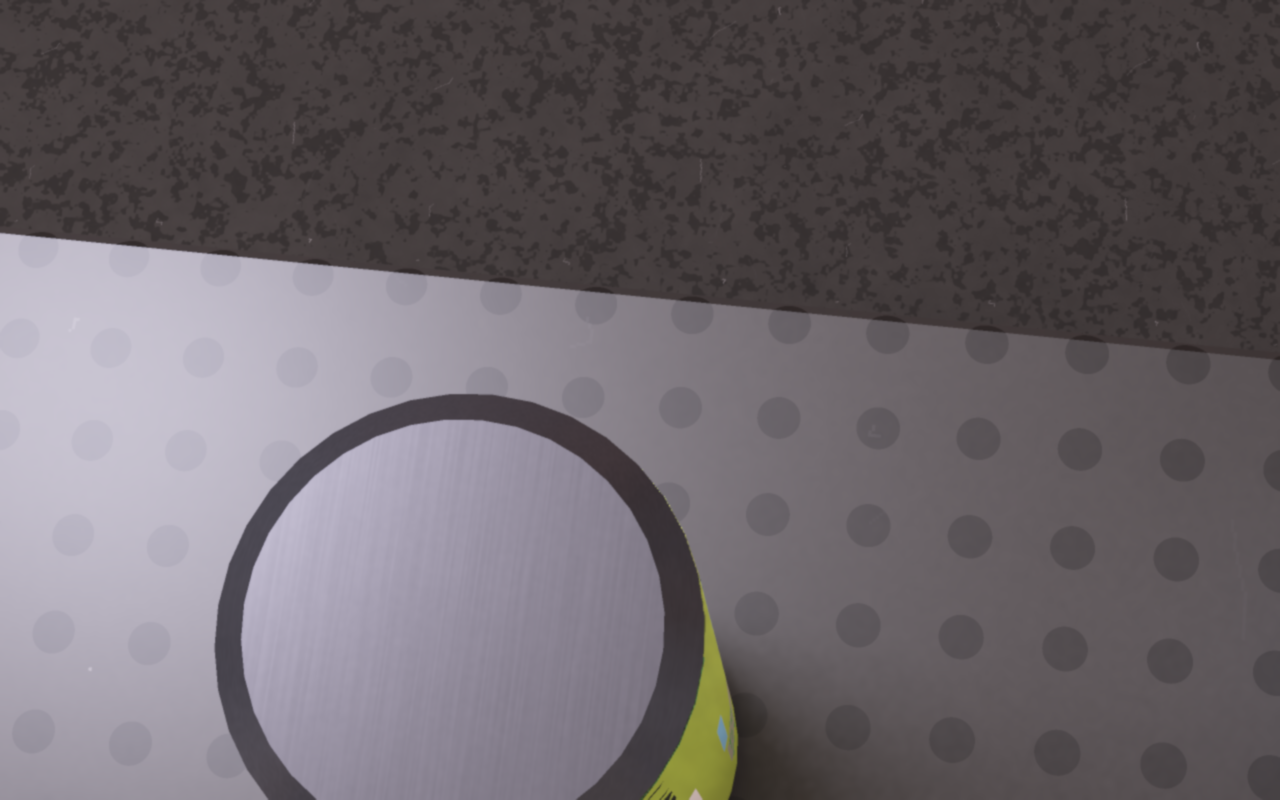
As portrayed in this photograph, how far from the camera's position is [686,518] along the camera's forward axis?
0.351 m

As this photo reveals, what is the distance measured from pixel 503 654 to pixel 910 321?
164 millimetres

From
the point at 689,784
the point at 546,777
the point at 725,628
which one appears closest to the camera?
the point at 546,777

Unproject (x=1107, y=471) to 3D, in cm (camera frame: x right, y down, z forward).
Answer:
(8.0, 1.2, 34.8)

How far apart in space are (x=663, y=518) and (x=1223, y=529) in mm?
159

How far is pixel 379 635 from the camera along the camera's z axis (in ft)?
0.699

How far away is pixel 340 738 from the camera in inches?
8.29

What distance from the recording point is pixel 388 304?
36.5cm

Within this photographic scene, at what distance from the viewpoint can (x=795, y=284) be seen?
40.76 inches

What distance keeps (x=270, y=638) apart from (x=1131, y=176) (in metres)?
0.884

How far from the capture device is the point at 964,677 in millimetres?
340

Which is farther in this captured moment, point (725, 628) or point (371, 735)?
point (725, 628)

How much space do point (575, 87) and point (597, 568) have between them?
87.9cm

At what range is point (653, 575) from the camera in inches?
8.37

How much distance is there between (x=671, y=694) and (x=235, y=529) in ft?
0.537

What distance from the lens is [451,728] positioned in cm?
21.0

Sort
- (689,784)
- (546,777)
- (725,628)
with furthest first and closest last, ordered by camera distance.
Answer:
(725,628) > (689,784) > (546,777)

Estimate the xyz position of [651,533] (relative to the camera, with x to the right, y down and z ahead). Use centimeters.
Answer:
(0.1, 1.4, 21.5)

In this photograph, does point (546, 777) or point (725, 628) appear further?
point (725, 628)

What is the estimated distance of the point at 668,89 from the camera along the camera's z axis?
1.069 meters

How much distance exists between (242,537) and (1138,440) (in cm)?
18.2

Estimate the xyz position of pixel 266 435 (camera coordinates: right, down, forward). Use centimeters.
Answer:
(-6.7, 0.6, 36.0)
